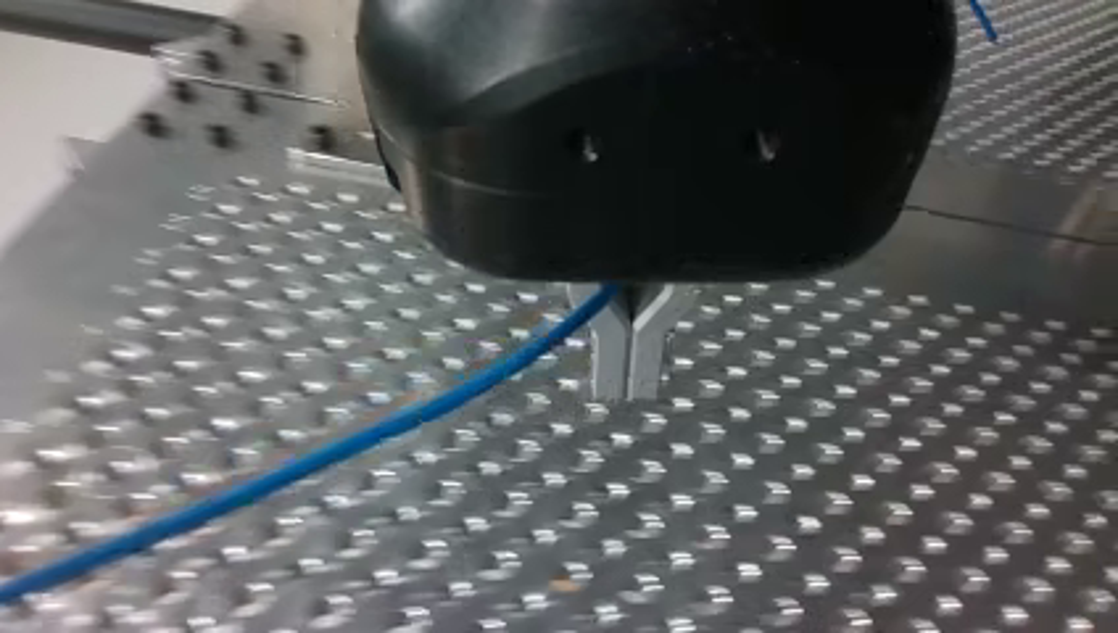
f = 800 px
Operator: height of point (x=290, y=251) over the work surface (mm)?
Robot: 0 millimeters
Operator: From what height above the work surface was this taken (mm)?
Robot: 201 millimeters
